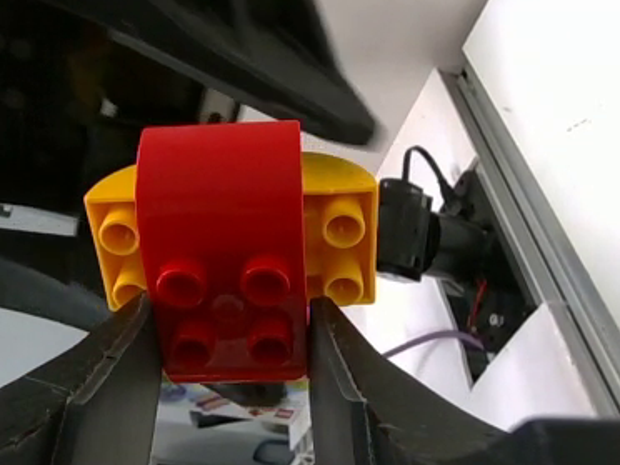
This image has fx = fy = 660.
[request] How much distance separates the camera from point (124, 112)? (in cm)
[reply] Roughly 20.3 centimeters.
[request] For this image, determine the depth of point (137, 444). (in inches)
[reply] Roughly 4.4 inches.
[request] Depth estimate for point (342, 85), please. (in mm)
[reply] Roughly 147 millimeters.
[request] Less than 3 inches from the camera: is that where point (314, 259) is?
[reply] No.
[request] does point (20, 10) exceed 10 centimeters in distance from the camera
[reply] Yes.
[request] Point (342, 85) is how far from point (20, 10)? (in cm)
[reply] Roughly 9.7 centimeters.
